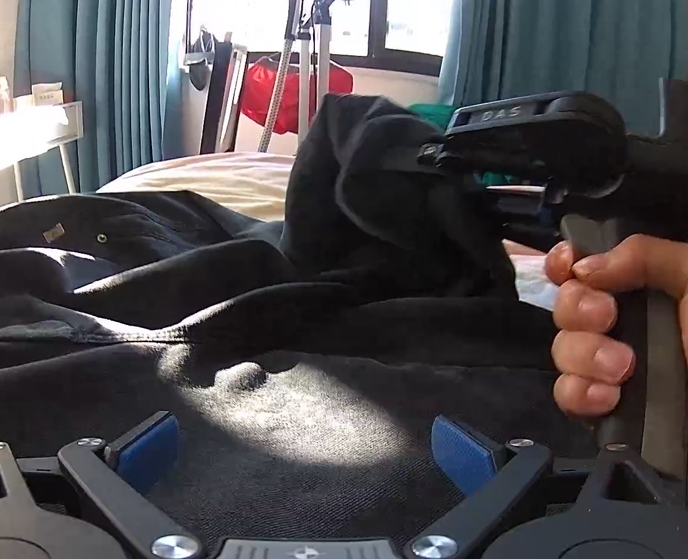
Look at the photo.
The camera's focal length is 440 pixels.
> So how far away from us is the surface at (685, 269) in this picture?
13.7 centimeters
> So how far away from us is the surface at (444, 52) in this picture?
171.8 centimeters
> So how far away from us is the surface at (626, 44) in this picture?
151.6 centimeters
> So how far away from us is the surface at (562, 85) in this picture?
160.5 centimeters
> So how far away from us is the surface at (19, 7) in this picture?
129.4 centimeters
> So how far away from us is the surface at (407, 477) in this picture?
17.2 centimeters
